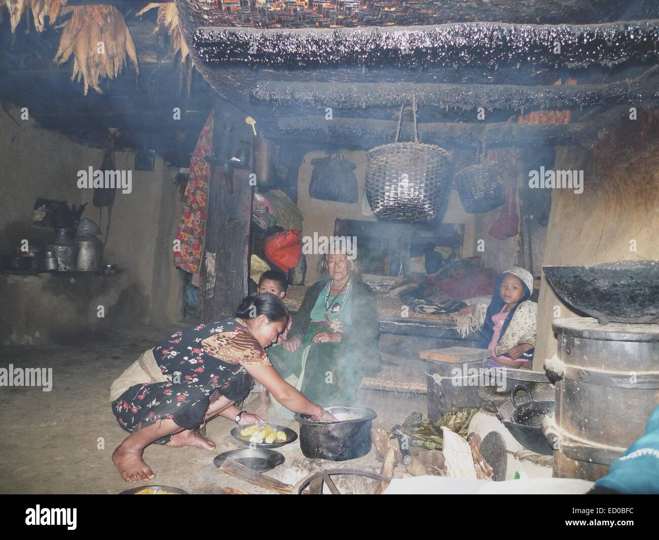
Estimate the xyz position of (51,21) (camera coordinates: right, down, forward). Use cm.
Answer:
(-210, -188, 305)

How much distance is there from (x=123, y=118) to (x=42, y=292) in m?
3.27

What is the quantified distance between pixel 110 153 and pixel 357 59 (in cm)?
754

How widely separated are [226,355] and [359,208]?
18.4 ft

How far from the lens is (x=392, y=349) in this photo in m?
6.23

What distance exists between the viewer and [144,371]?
333 centimetres

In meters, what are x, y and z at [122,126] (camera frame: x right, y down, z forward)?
(-3.62, -2.51, 7.07)

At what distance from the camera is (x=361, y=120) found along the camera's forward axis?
3.77 meters

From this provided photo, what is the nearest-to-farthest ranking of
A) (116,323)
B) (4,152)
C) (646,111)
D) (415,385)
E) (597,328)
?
(597,328) < (646,111) < (415,385) < (4,152) < (116,323)

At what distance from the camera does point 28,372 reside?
5410 mm

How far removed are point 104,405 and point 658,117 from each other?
546 centimetres

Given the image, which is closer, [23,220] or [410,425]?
[410,425]

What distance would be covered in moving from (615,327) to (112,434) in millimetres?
4099

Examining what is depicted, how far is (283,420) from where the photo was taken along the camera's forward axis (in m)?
4.34

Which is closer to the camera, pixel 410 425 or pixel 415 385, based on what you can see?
pixel 410 425

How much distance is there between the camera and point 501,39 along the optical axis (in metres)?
1.97

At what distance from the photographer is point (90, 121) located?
6.71 m

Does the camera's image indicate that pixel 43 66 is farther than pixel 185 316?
No

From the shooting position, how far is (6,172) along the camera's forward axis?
6520 mm

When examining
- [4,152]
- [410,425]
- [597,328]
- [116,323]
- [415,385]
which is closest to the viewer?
[597,328]

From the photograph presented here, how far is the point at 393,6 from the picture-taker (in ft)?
6.23

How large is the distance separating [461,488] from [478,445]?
153cm

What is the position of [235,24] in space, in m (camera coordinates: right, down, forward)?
(-0.49, -1.28, 2.10)
